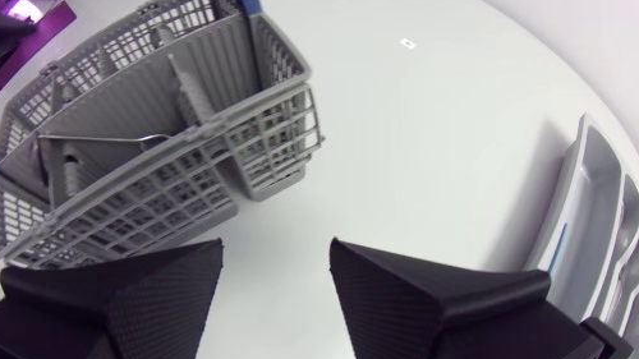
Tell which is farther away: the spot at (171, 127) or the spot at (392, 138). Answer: spot at (392, 138)
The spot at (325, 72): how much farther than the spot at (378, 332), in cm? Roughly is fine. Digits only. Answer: 22
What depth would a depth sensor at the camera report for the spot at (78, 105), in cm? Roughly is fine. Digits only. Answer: 15
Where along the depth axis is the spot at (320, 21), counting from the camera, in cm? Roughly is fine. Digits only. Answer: 33
